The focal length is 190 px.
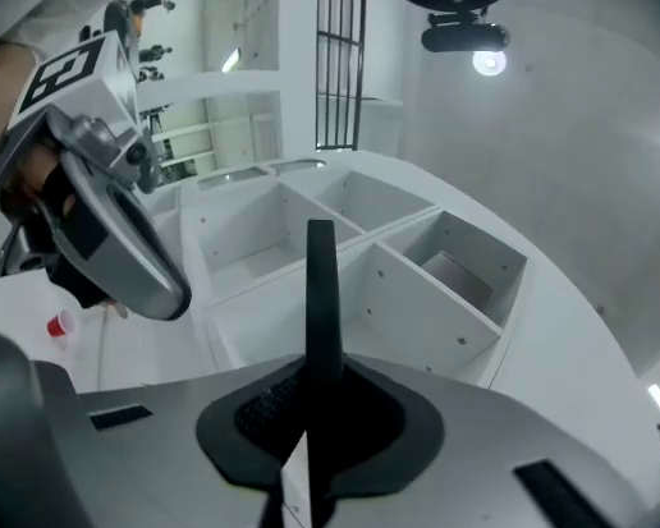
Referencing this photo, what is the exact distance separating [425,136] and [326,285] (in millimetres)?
3869

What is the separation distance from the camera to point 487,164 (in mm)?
2231

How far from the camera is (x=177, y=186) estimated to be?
600mm

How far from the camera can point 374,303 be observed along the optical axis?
426 mm

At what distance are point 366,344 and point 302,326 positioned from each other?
0.560 ft

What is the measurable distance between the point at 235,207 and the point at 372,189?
489 mm

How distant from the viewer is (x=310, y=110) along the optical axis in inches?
77.04

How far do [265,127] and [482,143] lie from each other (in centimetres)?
315.3

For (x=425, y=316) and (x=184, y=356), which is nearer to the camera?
(x=425, y=316)

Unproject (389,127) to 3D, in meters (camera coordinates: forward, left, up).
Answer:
(3.179, -1.163, 2.634)

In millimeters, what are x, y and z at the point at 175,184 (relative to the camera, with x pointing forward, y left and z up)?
(606, 608, 310)

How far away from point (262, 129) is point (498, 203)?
3651 mm

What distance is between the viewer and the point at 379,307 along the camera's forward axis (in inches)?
16.32

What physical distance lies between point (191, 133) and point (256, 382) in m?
6.01

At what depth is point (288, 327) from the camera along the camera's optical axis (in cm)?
34.9

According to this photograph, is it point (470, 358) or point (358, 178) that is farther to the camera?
point (358, 178)

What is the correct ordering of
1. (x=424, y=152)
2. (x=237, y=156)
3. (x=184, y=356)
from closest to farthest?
(x=184, y=356)
(x=424, y=152)
(x=237, y=156)

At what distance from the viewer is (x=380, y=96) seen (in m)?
2.59

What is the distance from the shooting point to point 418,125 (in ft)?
9.15

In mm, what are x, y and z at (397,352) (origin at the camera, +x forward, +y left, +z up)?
(416, -155, -204)

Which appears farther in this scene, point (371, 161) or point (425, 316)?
point (371, 161)

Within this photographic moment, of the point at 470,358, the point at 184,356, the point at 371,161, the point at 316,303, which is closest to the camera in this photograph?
the point at 316,303

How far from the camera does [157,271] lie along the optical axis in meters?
0.08
